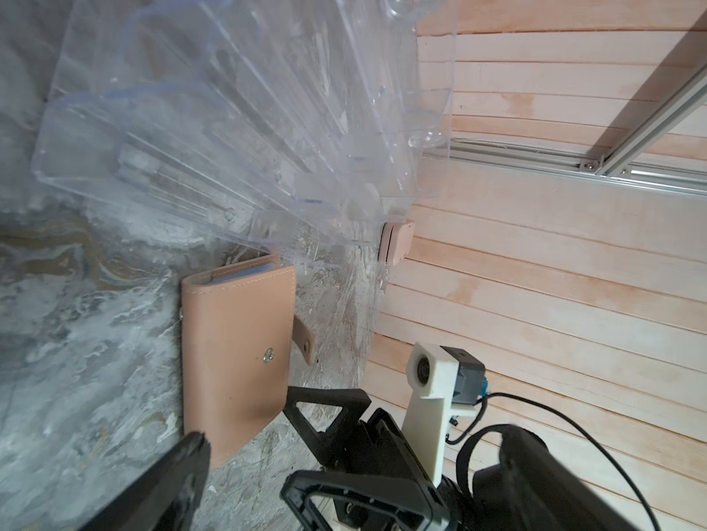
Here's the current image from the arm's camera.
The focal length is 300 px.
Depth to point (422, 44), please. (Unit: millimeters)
Roughly 479 millimeters from the viewpoint.
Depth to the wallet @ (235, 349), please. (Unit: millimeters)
Roughly 163 millimeters from the viewpoint.
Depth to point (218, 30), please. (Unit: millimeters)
Roughly 132 millimeters from the viewpoint.
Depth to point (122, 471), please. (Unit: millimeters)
Roughly 135 millimeters from the viewpoint.
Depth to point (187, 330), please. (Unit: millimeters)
Roughly 143 millimeters from the viewpoint.
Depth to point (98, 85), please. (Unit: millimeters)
Roughly 96 millimeters from the viewpoint.
